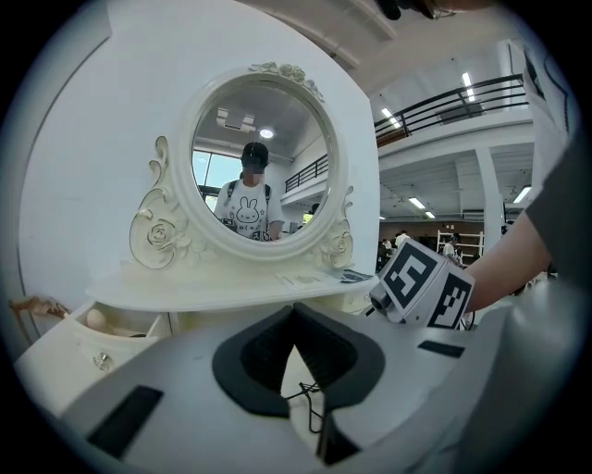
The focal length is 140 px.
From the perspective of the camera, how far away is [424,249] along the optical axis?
0.099 meters

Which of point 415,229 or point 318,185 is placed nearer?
point 318,185

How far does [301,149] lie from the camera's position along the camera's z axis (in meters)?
0.458

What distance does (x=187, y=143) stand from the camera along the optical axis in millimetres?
239

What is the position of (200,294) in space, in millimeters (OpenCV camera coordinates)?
(-169, 109, 212)

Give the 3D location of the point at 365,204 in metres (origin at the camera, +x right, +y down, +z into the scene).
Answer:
(0.345, -0.146, 0.619)

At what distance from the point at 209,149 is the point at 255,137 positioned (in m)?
0.153

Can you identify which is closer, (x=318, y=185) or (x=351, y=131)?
(x=318, y=185)

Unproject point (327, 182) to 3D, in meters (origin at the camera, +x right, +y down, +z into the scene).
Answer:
(0.124, -0.189, 0.485)

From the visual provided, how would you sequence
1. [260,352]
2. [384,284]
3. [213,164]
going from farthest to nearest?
[213,164] > [384,284] > [260,352]

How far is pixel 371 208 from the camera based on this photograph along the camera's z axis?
65.1 cm

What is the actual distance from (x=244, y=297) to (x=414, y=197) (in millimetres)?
5539

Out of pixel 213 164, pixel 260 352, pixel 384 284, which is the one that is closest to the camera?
pixel 260 352

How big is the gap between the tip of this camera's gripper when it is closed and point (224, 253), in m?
0.258

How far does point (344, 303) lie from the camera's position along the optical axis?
1.268ft

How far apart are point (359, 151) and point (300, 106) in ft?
1.161

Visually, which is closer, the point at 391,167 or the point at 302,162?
the point at 302,162

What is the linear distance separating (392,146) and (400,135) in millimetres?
495

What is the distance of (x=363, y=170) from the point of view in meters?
0.613

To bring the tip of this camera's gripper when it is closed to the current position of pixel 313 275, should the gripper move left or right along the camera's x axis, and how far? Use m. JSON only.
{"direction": "right", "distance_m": 0.048}

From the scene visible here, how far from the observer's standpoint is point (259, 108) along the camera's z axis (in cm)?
37.3

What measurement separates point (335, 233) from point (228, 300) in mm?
372

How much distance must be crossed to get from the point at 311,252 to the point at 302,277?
0.087 meters

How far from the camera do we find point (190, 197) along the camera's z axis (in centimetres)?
25.5

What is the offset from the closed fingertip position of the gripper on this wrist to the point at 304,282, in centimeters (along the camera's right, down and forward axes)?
(1.9, 6.7, 22.4)

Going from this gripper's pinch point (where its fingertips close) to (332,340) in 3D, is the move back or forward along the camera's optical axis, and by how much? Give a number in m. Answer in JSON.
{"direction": "back", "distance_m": 0.049}

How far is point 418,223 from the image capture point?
4.316m
